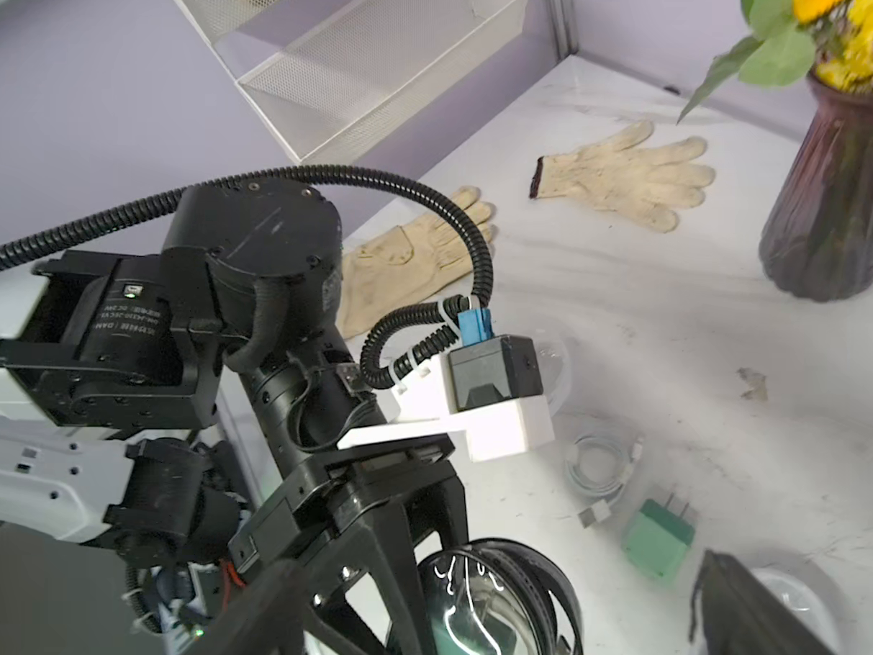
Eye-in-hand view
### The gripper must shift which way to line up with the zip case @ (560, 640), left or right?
Right, no doubt.

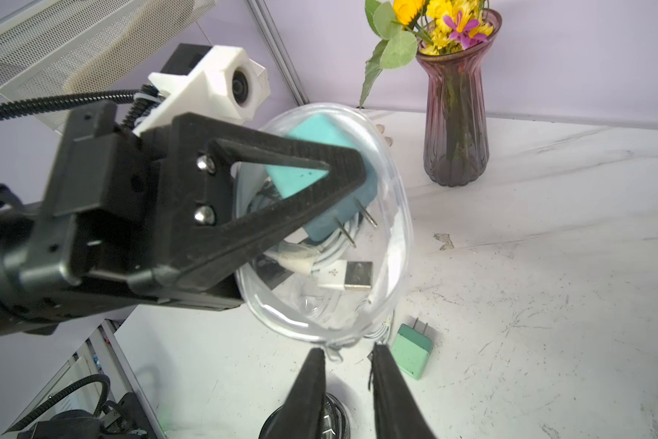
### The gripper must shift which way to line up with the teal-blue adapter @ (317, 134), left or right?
Left, no doubt.

